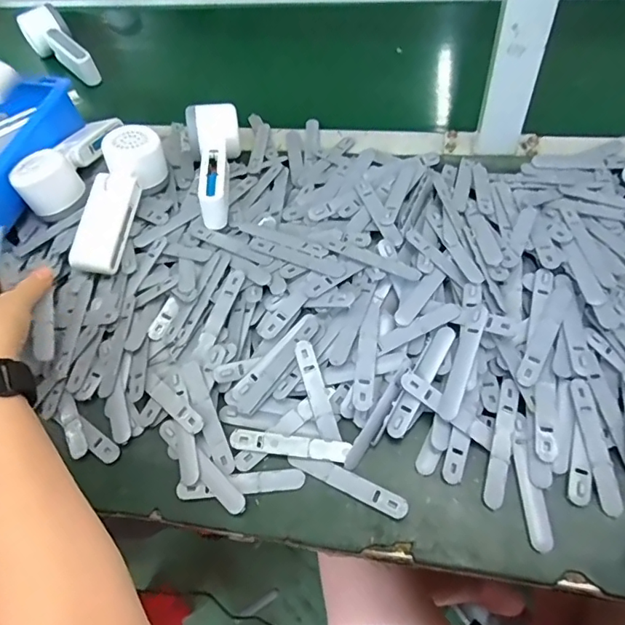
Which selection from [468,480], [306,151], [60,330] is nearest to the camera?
[468,480]

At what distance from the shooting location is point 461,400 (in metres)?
0.365

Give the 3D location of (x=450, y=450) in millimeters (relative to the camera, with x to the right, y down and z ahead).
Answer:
(102, 102, 362)

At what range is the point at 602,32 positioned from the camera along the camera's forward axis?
889 millimetres

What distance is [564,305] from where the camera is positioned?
400 mm

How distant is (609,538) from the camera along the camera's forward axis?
33.1cm

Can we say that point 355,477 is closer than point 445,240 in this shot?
Yes

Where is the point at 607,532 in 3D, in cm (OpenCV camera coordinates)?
(20.0, 14.9, 33.3)

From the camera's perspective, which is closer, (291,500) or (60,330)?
(291,500)

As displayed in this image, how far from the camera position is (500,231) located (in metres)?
0.442

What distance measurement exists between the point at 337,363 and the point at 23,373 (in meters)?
0.224

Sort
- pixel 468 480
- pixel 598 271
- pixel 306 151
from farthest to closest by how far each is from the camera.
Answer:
pixel 306 151 → pixel 598 271 → pixel 468 480

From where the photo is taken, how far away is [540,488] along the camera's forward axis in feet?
1.134

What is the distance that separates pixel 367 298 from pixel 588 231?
8.33 inches

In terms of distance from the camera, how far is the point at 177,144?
57.5 cm

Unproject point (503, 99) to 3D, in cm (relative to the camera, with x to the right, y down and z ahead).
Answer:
(18.8, -20.9, 47.7)

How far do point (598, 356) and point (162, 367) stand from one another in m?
0.356

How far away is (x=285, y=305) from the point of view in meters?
0.423

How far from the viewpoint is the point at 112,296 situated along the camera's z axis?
458 millimetres

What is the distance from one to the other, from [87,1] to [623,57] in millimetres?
976

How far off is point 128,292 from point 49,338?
0.077m

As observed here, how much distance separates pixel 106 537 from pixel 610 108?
4.088ft

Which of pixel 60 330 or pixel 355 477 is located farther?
pixel 60 330
